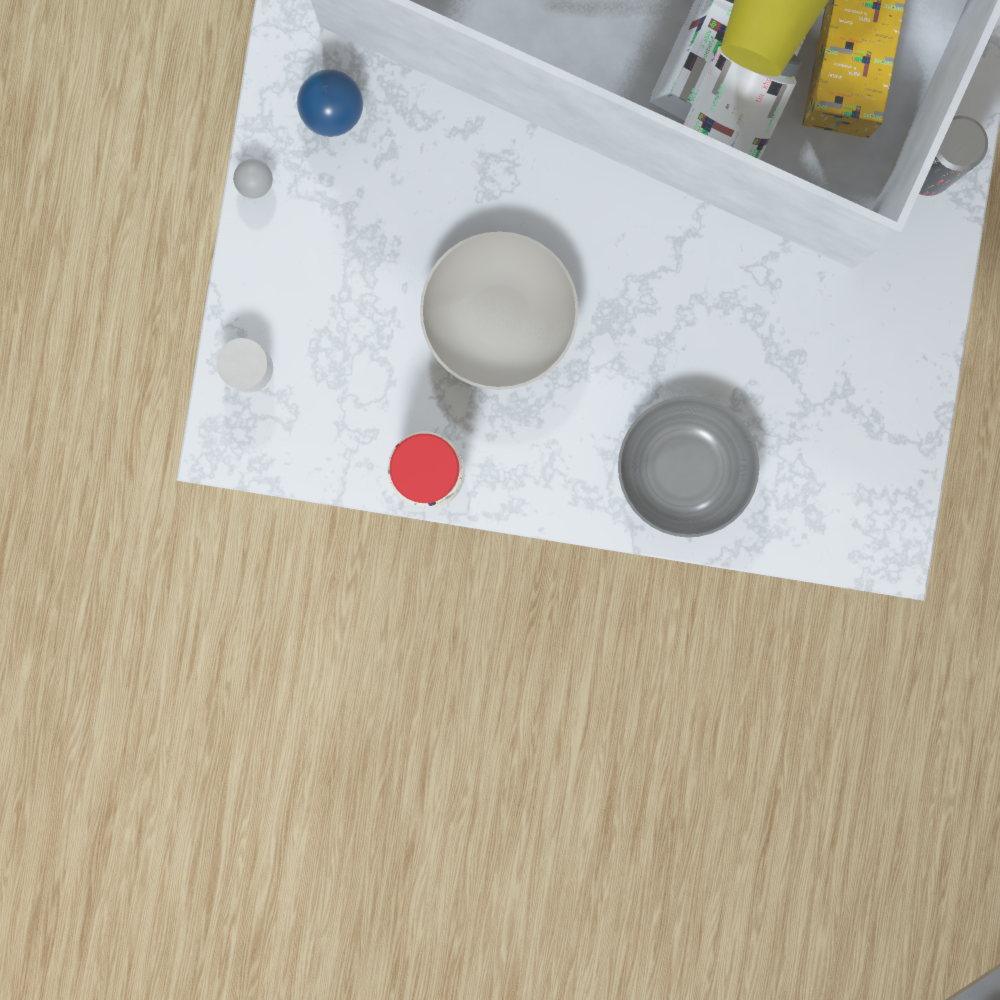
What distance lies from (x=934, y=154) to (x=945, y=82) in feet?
0.458

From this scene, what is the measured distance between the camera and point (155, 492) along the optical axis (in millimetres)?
2731

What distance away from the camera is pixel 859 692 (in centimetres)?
272.6

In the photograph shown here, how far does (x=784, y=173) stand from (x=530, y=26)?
0.368m

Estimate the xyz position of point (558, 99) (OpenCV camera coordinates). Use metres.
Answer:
(0.055, -0.379, 1.681)

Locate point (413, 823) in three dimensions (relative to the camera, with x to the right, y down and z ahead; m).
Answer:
(-0.132, 0.495, 2.722)

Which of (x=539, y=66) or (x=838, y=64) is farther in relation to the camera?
(x=838, y=64)

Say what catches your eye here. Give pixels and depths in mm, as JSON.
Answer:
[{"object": "cylinder", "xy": [244, 365], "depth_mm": 1768}, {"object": "bowl", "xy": [688, 466], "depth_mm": 1812}]

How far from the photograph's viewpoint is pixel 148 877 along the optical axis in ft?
8.925

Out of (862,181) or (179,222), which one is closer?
(862,181)

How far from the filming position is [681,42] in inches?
69.70

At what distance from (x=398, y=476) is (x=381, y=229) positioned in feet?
0.968

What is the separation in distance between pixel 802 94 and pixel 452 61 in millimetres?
369

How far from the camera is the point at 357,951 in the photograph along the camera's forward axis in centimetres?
271.8

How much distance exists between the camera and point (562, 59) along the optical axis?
71.67 inches

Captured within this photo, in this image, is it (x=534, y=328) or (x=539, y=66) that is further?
(x=534, y=328)

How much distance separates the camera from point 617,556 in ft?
8.955

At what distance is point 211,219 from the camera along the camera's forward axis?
107.83 inches
